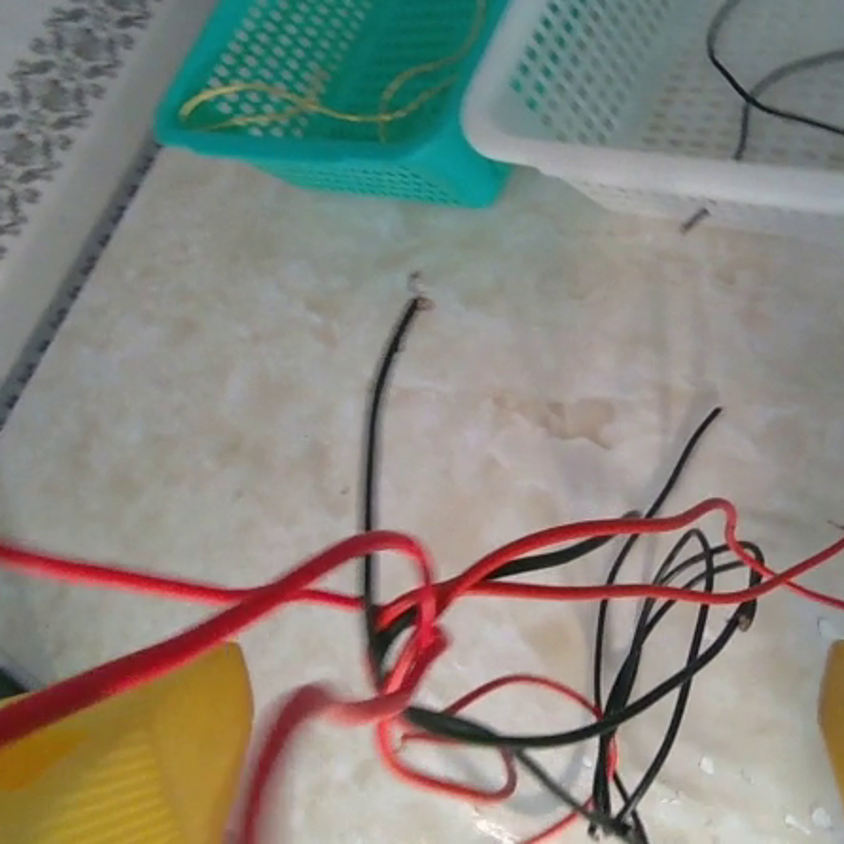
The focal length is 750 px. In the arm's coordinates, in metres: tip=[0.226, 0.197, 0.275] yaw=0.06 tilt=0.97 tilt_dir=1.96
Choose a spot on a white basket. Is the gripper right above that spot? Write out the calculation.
White basket: at (597, 91)
Where the gripper would land: (798, 729)
Gap right in the image ≈ -0.055 m
Gap up in the image ≈ 0.341 m
Image right, in the arm's axes = (cos(yaw), sin(yaw)) = (cos(0.06), sin(0.06)) = (0.998, 0.060)
Image up, in the arm's axes = (-sin(yaw), cos(yaw)) = (-0.060, 0.998)
Move = gap right * image right + gap up * image up = -0.055 * (0.998, 0.060) + 0.341 * (-0.060, 0.998) = (-0.075, 0.337) m
New position = tip + move = (0.226, 0.197) + (-0.075, 0.337) = (0.151, 0.534) m
Distance to move = sqrt((-0.075)^2 + 0.337^2) = 0.345 m
Lined up (within 0.02 m)? 0.345 >= 0.02, so no
